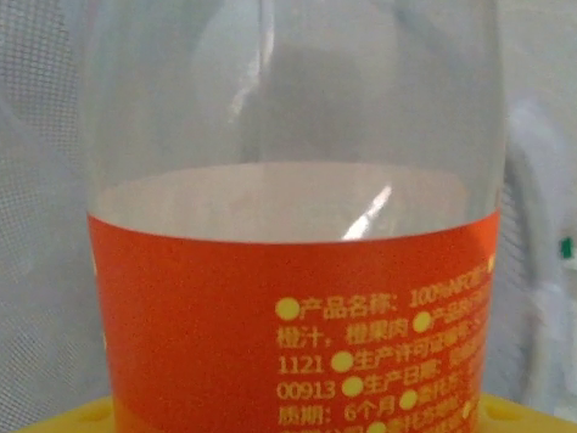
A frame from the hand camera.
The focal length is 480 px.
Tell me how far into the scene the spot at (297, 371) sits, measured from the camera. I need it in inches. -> 2 inches
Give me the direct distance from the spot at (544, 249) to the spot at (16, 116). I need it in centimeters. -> 41 centimeters
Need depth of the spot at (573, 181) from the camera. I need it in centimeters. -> 43 centimeters
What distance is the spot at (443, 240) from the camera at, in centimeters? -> 5 centimeters
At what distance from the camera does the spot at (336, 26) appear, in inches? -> 2 inches
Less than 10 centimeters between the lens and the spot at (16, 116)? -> Nope
